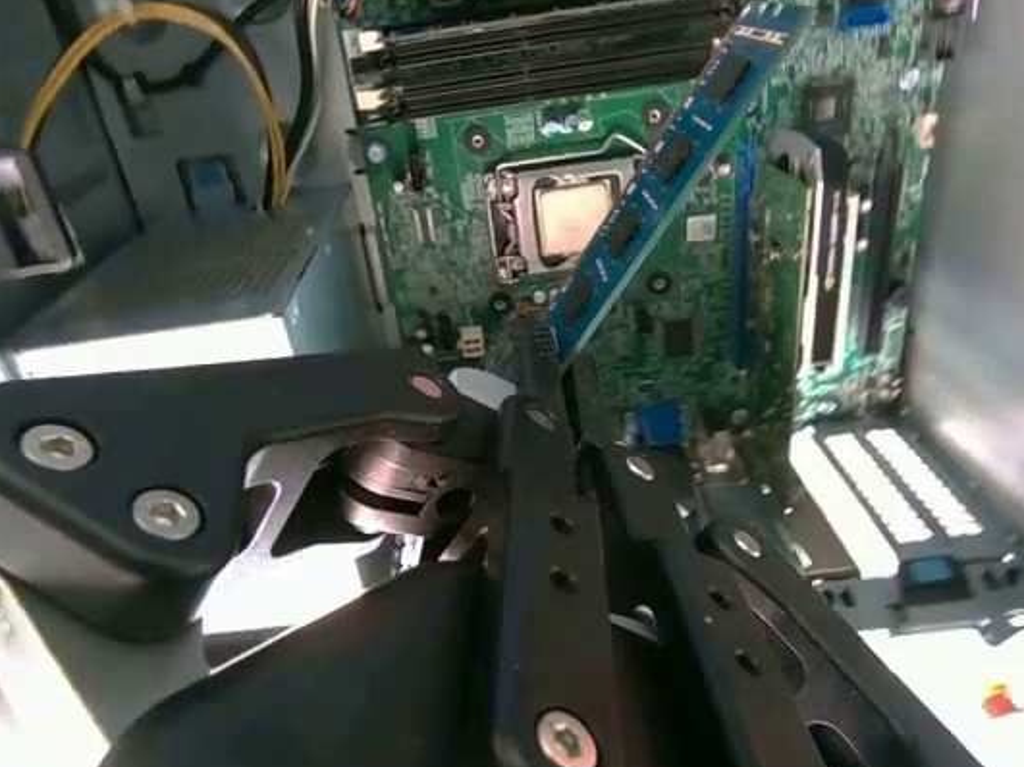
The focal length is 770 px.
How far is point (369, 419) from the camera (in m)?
0.105
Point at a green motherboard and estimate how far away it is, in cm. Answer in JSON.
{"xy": [760, 324], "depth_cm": 32.9}
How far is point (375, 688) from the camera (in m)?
0.071
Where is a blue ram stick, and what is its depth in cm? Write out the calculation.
Location: (768, 29)
Endpoints: (554, 335), (783, 6)
Size in pixels = √((783 − 554)² + (335 − 6)²) = 401 px
True size ≈ 7.8 cm
Distance from the camera = focal length × true size / size in pixels = 770 × 7.8 / 401 = 15.0 cm
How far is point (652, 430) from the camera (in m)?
0.382
